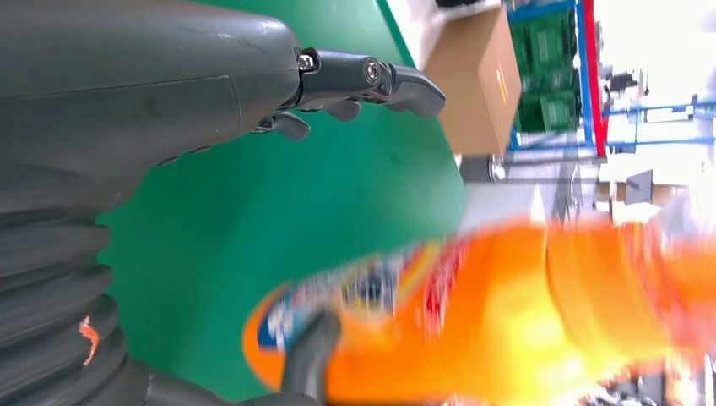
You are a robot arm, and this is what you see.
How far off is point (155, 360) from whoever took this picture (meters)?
0.311 meters.
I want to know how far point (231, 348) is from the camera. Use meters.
0.379 meters.
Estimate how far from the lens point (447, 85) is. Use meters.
0.688 meters.
